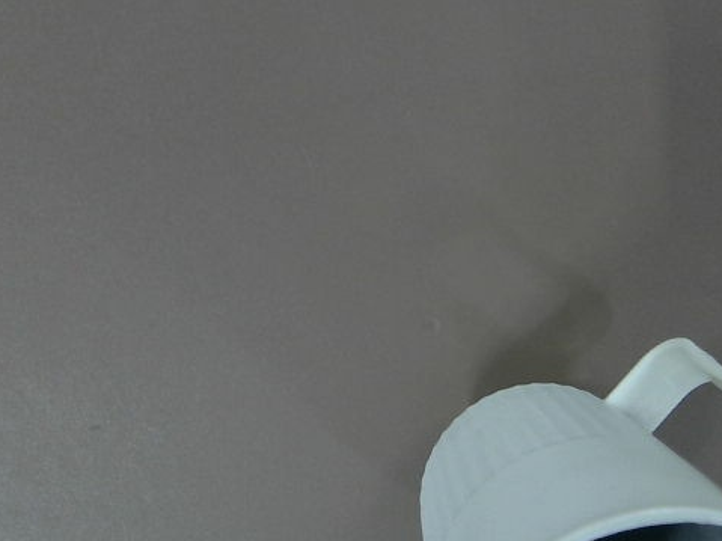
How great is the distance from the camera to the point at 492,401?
196mm

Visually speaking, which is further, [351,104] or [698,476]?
[351,104]

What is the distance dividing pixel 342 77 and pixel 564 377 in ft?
0.404

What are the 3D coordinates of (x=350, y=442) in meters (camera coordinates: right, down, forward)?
(-0.004, 0.061, 0.247)

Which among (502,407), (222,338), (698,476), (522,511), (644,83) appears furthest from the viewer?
(222,338)

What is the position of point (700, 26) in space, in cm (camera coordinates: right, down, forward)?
(10.2, -7.3, 20.7)

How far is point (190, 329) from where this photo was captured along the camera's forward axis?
0.787 feet

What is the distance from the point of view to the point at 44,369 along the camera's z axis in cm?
24.7

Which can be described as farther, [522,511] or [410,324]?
[410,324]

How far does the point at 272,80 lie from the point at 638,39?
11.2cm

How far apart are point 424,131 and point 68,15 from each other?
0.112m

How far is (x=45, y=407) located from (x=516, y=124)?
0.612ft

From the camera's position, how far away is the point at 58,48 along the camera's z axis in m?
0.220

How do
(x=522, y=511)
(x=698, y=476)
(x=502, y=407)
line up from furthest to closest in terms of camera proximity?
1. (x=502, y=407)
2. (x=698, y=476)
3. (x=522, y=511)

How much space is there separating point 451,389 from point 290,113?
0.106m

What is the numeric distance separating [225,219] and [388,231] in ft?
0.173

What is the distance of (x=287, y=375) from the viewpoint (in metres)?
0.242

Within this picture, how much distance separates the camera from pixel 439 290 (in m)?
0.231

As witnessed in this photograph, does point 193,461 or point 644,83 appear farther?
point 193,461

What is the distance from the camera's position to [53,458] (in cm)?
25.5

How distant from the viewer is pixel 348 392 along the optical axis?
0.794 feet

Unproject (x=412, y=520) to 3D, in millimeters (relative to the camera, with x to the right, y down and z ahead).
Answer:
(19, 91, 253)

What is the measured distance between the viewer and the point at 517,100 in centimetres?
21.6
